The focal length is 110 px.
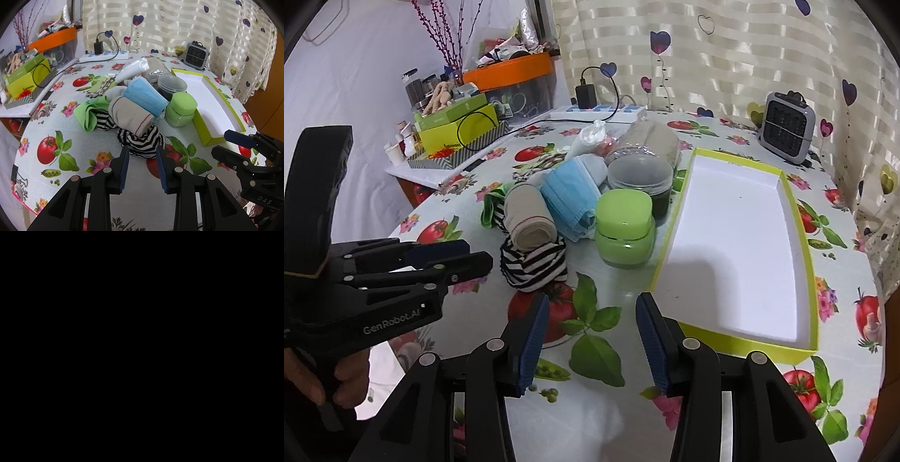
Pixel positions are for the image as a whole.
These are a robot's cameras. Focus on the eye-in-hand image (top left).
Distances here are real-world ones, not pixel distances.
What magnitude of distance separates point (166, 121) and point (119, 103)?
11.1cm

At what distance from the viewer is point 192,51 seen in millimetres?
434

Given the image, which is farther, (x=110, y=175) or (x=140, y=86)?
(x=140, y=86)

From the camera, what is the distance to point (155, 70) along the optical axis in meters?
0.26

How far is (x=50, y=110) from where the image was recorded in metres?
0.23

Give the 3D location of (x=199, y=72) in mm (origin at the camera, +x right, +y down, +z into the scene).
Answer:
(295, -243, 462)

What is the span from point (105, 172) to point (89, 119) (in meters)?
0.14

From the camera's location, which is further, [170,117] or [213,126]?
[213,126]

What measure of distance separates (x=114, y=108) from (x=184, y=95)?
0.14 meters

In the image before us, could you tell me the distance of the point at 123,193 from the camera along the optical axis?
139 millimetres

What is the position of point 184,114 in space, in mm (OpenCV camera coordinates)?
(79, -11, 191)

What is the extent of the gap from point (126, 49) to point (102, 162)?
0.62 m

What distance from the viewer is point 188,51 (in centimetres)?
44.1

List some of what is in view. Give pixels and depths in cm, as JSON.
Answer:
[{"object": "tablecloth", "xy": [53, 128], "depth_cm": 19.8}, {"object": "rolled beige sock", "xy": [131, 115], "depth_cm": 16.9}, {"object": "green cloth", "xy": [88, 114], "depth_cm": 18.6}, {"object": "blue mask", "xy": [145, 96], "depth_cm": 20.7}, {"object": "striped cloth", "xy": [142, 140], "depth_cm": 17.3}]

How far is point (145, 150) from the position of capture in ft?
0.54

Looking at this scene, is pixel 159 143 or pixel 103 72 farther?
pixel 103 72

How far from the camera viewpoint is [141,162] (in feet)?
0.57

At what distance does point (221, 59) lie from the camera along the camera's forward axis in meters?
0.47
